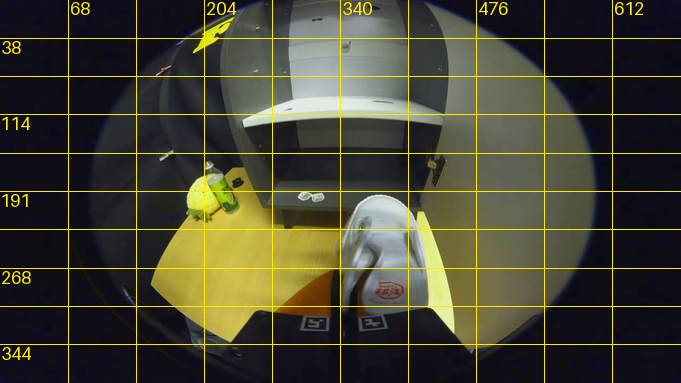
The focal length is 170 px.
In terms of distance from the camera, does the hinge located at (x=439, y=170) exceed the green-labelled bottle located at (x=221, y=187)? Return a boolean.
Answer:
False
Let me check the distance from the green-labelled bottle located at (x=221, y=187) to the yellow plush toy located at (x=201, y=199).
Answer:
116 millimetres
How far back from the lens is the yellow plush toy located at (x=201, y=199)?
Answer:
434 millimetres
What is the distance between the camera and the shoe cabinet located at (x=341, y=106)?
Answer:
238 millimetres
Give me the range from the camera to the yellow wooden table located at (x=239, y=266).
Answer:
352 millimetres
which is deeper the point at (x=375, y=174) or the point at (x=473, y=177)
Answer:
The point at (x=375, y=174)
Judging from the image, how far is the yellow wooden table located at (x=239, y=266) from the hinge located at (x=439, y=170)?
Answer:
500 millimetres
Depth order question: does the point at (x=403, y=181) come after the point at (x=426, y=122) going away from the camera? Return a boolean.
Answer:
True
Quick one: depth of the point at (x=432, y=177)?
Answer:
285 millimetres
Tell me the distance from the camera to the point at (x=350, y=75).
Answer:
376 millimetres
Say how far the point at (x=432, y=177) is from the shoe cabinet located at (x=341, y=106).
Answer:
209 millimetres
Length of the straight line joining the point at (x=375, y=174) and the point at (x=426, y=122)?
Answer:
228 millimetres
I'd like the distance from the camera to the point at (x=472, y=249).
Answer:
166 millimetres
